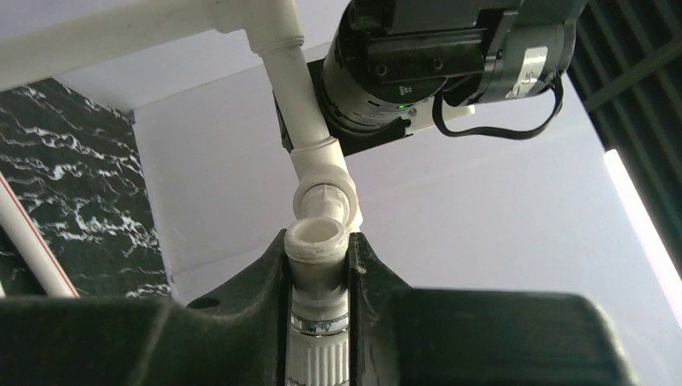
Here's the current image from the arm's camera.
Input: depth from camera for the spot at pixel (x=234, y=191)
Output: approximately 75.7 centimeters
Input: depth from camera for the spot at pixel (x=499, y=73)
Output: approximately 17.1 centimeters
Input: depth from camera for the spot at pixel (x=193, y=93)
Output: approximately 80.3 centimeters
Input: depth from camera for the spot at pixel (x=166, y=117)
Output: approximately 79.5 centimeters
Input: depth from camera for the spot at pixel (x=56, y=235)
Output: approximately 47.3 centimeters
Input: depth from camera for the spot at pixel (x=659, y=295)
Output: approximately 67.7 centimeters
